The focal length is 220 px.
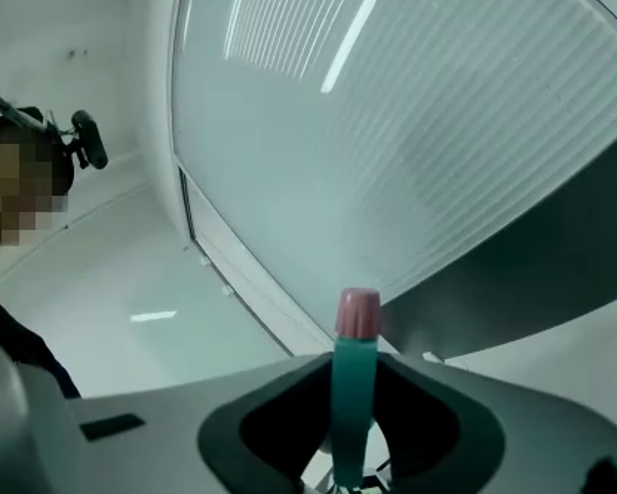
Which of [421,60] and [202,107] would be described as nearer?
[421,60]

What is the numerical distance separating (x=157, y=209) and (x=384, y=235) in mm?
2375

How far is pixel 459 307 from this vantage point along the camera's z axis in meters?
0.40

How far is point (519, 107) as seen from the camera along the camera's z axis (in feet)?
0.69

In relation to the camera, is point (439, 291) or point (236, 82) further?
point (236, 82)

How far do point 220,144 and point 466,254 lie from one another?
92.4 centimetres

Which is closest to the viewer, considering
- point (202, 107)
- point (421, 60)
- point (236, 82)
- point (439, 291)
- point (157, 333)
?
point (421, 60)

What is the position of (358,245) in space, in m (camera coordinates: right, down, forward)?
(0.133, -0.004, 0.591)

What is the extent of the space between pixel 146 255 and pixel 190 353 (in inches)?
37.85

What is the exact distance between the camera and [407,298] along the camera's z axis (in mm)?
498

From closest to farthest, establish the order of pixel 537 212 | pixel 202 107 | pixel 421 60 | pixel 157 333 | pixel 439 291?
pixel 537 212 < pixel 421 60 < pixel 439 291 < pixel 202 107 < pixel 157 333

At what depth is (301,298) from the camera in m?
0.97

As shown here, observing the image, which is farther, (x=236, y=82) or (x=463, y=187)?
(x=236, y=82)

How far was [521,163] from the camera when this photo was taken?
0.809 feet

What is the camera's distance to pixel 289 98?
0.52 meters

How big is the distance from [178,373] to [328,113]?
200.7 cm

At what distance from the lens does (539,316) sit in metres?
0.28

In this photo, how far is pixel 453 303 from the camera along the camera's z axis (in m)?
0.41

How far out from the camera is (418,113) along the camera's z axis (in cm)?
33.2

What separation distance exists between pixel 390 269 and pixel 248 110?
0.64 meters

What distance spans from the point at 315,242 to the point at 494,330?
0.55m

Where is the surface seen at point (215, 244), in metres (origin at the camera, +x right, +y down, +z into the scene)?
(-0.704, -0.022, 1.686)

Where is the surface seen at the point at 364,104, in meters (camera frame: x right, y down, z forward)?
(0.103, -0.288, 0.395)
